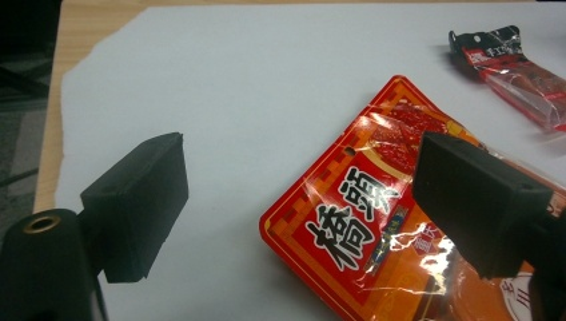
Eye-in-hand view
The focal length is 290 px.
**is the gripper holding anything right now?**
It doesn't look like it, the black jaws are apart with nothing clearly gripped between them.

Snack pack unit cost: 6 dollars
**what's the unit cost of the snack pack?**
6 dollars

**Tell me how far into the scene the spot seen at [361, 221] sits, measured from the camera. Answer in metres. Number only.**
0.159

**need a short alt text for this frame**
Two black gripper jaws over a white-covered table with shiny packaged goods on it.

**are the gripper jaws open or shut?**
The jaws are open, with a wide gap between them.

